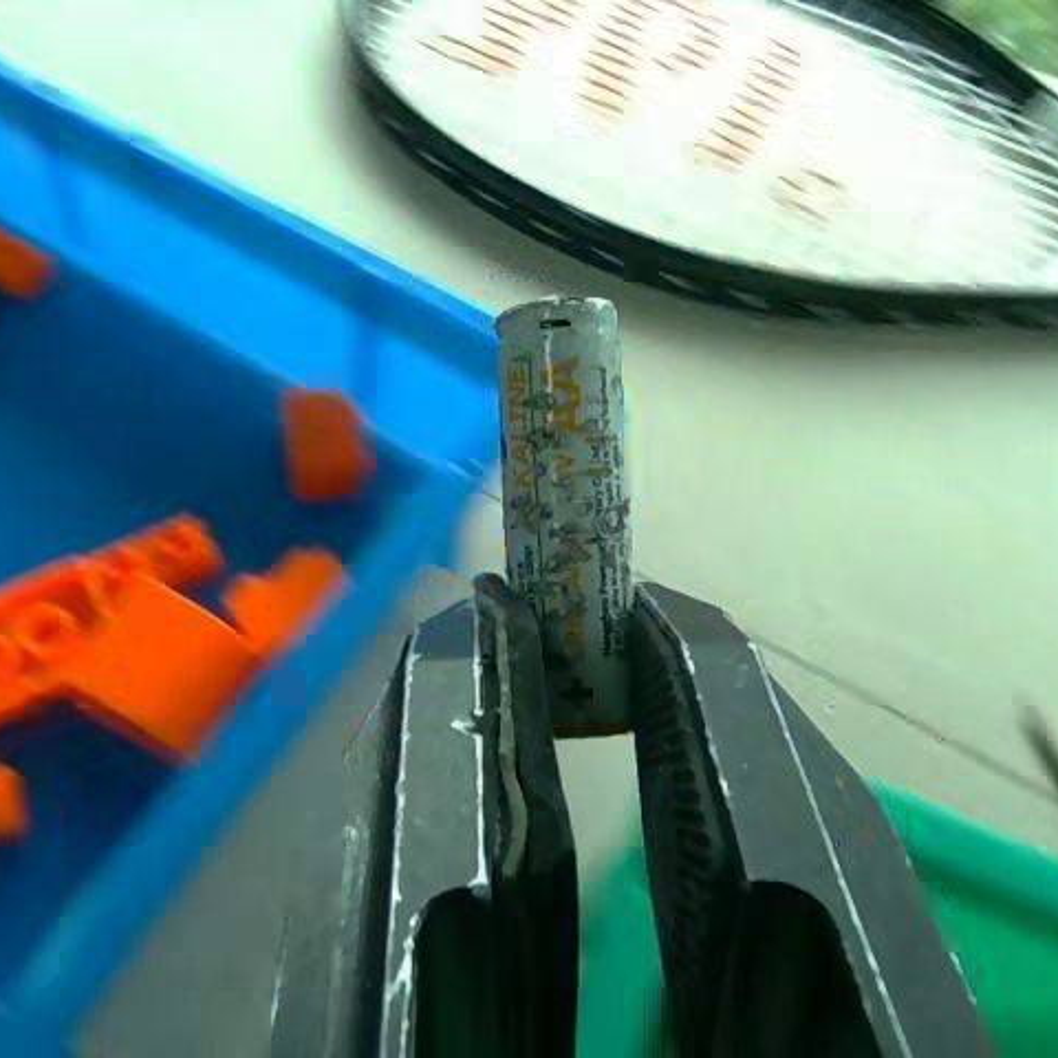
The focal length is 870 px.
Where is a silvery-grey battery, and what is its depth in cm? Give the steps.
Pixel: (563, 391)
Edges: (558, 298), (575, 732)
Size in the image = √((575 - 558)² + (732 - 298)²) = 434 px
Actual size ≈ 4.7 cm
Distance from the camera = focal length · actual size / size in the image = 870 · 4.7 / 434 = 9.4 cm
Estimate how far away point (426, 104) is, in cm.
34.0
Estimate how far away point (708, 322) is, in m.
0.312
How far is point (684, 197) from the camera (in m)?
0.334
